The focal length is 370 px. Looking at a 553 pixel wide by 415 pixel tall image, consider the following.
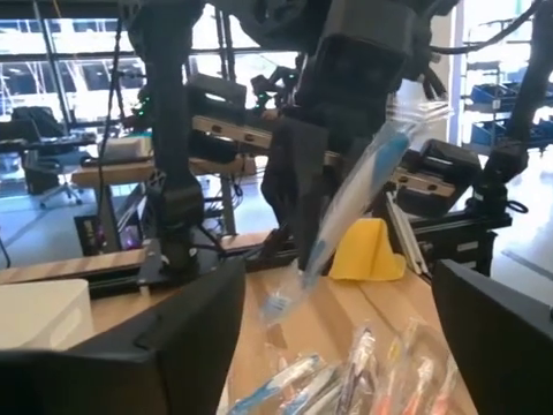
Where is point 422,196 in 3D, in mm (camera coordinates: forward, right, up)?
(246, 99, 7)

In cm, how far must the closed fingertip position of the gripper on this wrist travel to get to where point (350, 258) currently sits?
47.5

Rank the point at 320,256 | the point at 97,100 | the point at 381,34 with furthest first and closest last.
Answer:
the point at 97,100 > the point at 381,34 > the point at 320,256

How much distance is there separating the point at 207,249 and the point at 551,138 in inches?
199.85

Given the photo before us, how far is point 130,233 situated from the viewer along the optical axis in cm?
230.9

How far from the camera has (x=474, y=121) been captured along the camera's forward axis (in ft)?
13.045

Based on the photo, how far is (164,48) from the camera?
48.9cm

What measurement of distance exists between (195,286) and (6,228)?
4.357 m

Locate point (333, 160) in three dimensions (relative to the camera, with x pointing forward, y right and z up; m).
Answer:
(0.228, 0.035, 0.029)

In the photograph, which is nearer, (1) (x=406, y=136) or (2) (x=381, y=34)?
(1) (x=406, y=136)

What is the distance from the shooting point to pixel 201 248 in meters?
0.639

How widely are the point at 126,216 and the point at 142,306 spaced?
182.7 cm

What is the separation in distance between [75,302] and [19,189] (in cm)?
424.2

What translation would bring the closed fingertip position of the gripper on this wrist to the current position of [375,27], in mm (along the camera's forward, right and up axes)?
(82, 30, 114)

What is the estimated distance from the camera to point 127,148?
1.998 meters

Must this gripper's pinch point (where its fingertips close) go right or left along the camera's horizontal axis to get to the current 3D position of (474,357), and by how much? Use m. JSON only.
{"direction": "right", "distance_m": 0.025}

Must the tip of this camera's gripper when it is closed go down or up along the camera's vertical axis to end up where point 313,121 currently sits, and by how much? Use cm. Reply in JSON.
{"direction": "up", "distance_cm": 7.1}

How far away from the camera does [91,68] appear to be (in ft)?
12.767

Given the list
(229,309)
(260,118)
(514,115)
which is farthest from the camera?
(514,115)

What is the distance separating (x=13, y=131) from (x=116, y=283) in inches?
154.85

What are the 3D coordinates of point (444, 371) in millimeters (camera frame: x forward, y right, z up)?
(360, 170, -166)

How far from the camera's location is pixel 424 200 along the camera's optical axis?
9.71 inches

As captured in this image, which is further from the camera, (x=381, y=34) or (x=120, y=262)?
(x=120, y=262)

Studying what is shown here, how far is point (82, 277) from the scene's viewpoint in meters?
0.648

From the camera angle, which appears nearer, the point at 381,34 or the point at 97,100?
the point at 381,34

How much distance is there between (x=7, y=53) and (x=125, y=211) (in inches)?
106.08

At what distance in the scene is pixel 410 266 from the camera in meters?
0.586
